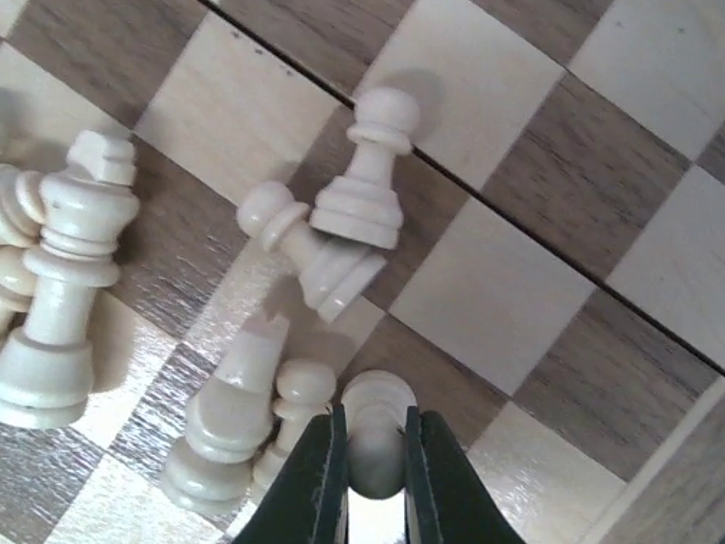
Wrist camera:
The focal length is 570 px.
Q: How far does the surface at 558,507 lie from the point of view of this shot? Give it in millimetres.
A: 118 millimetres
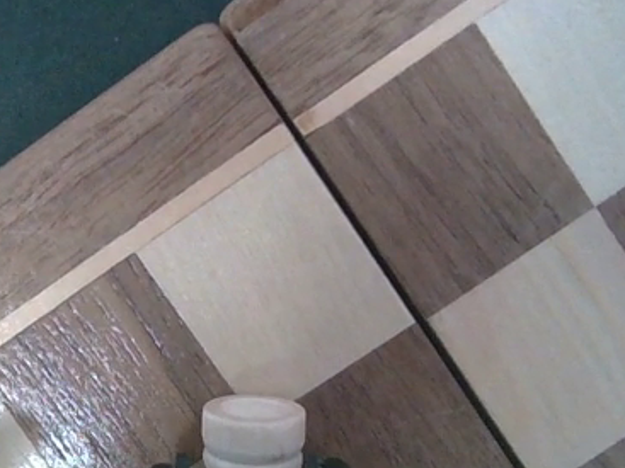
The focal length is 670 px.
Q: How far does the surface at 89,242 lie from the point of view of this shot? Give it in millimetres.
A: 92 millimetres
